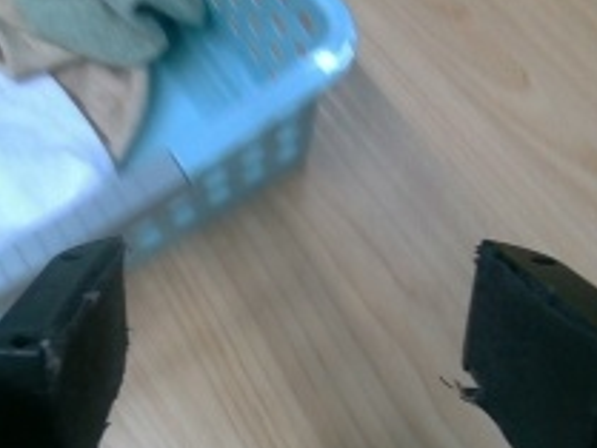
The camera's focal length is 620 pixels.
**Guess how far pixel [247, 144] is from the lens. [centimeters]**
17.2 centimeters.

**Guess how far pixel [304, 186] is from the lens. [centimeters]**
25.4 centimeters.

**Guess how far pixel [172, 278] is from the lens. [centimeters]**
23.8 centimeters.

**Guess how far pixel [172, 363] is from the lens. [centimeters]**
22.7 centimeters.

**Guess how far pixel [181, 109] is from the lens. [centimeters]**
26.2 centimeters.

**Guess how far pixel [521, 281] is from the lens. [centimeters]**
9.1 centimeters.

